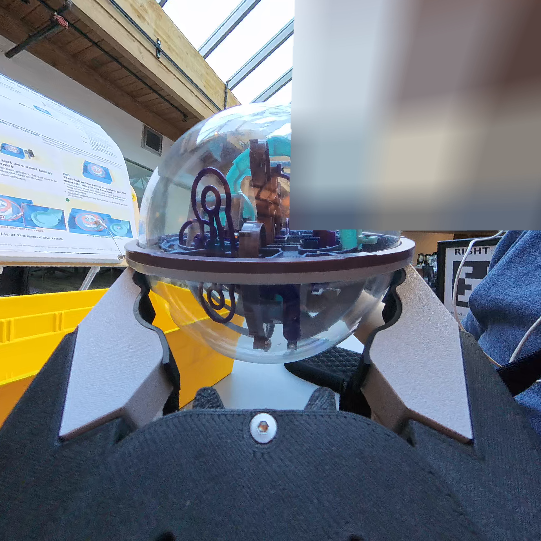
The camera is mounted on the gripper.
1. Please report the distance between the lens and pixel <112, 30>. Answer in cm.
around 251.5 centimetres
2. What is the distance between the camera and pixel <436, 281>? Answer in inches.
around 32.2 inches
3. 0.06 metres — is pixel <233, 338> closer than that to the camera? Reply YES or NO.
NO
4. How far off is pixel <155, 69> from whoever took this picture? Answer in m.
around 3.012 metres
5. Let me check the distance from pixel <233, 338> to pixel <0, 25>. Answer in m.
around 4.882 metres
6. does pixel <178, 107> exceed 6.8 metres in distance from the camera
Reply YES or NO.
NO
